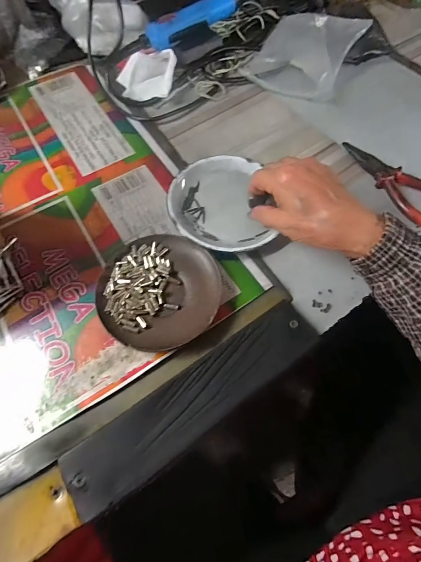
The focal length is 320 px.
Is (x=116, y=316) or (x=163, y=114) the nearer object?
(x=116, y=316)

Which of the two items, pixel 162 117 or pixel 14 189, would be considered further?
pixel 162 117

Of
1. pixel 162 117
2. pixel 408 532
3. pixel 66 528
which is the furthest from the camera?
pixel 162 117

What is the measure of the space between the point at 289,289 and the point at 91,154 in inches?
11.65

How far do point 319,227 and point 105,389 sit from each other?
0.226 metres

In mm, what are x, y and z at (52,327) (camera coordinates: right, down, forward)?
(-148, 43, 303)

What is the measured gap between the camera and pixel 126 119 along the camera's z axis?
1.397ft

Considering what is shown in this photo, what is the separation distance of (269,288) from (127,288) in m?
0.139

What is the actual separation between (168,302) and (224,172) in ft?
0.593

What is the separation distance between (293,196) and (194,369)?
16.9 cm

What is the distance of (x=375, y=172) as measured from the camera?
0.376m

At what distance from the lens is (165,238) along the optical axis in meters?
0.327

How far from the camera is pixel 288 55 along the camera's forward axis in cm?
44.3

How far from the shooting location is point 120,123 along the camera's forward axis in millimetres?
422

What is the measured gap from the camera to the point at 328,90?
43.6cm

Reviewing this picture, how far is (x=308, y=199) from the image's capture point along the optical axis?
0.258 meters

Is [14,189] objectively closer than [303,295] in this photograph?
No

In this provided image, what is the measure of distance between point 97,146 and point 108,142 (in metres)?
0.015

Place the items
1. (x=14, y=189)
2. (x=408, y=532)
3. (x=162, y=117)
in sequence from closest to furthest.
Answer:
(x=408, y=532)
(x=14, y=189)
(x=162, y=117)

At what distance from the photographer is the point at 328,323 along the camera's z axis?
1.004 feet

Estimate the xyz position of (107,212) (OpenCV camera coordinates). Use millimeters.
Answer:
(-118, -78, 358)

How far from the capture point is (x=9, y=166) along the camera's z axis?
38.8 centimetres

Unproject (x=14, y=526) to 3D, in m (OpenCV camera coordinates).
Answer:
(-0.138, 0.172, 0.239)
